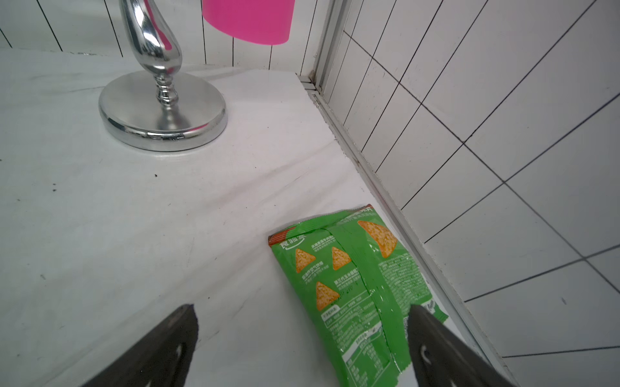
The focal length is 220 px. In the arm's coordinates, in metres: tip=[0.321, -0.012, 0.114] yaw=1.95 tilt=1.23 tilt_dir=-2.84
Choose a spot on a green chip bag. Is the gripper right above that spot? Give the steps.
Green chip bag: at (355, 284)
Where the gripper would land: (275, 358)
Offset right in the image ~ 0.059 m
Offset up in the image ~ 0.046 m
Image right, in the arm's axes = (cos(yaw), sin(yaw)) = (cos(1.95), sin(1.95)) = (-0.370, 0.929)
Image up, in the arm's axes = (-sin(yaw), cos(yaw)) = (-0.929, -0.370)
Move = offset right * image right + offset up * image up = 0.059 * (-0.370, 0.929) + 0.046 * (-0.929, -0.370) = (-0.065, 0.038) m
Goal = tip + move = (0.321, -0.012) + (-0.065, 0.038) = (0.256, 0.026) m
Distance to move = sqrt((-0.065)**2 + 0.038**2) = 0.075 m
Lined up (within 0.02 m)? 0.075 >= 0.02, so no
